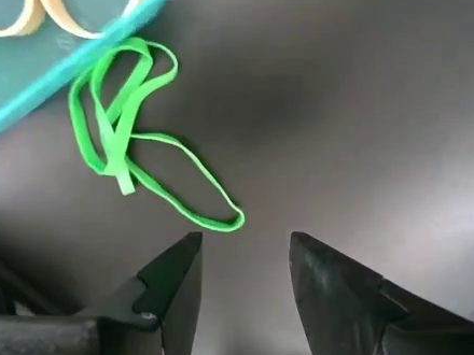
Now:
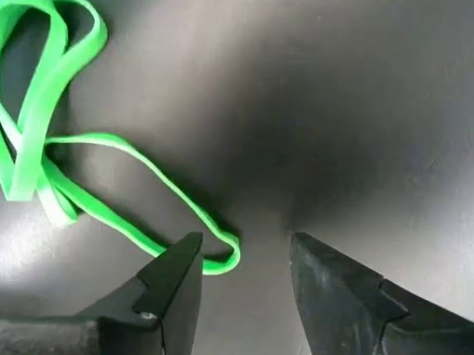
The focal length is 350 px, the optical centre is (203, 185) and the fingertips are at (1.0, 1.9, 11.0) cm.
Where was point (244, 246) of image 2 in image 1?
[247, 213]
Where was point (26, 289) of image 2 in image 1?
[91, 242]
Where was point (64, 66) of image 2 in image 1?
[142, 90]
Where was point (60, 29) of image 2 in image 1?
[147, 67]
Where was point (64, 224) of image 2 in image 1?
[128, 192]
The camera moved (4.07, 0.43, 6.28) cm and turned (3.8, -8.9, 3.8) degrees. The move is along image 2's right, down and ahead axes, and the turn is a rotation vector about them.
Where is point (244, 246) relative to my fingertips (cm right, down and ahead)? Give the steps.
In image 1: (247, 213)
Lens distortion: small
With the camera's turn undone = (247, 213) rotated by (-3.8, 8.9, -3.8) degrees = (307, 233)
Parallax in x = 307 - 244 = 63 px
Pixels from centre = 307 - 203 = 104 px
Depth = (focal length · move right - pixels from centre · move ahead) / parallax = (350 · 4.07 - 104 · 6.28) / 63 = (1424.5 - 653.12) / 63 = 771.38 / 63 = 12.2 cm
Right of the camera = (x - centre x) · depth / focal length = (244 - 203) · 12.2 / 350 = 1.4 cm
Down from the camera = (y - centre y) · depth / focal length = (246 - 185) · 12.2 / 350 = 2.1 cm
From the fingertips = (right, down, depth) - fingertips = (1.4, 2.1, 12.2) - (1.0, 1.9, 11.0) = (0.4, 0.2, 1.2) cm
Would closing now pinch that exact spot? maybe
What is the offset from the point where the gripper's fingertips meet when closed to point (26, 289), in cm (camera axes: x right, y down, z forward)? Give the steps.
In image 1: (91, 242)
Lens distortion: small
With the camera's turn undone = (91, 242) rotated by (-3.8, 8.9, -3.8) degrees = (152, 269)
Parallax in x = 152 - 26 = 126 px
Pixels from centre = 152 - 203 = -51 px
Depth = (focal length · move right - pixels from centre · move ahead) / parallax = (350 · 4.07 - (-51) · 6.28) / 126 = (1424.5 - (-320.28)) / 126 = 1744.78 / 126 = 13.8 cm
Right of the camera ≈ -7.1 cm
Down from the camera ≈ 4.2 cm
From the fingertips = (right, down, depth) - fingertips = (-7.1, 4.2, 13.8) - (1.0, 1.9, 11.0) = (-8.1, 2.3, 2.8) cm
Would closing now pinch that exact spot? no
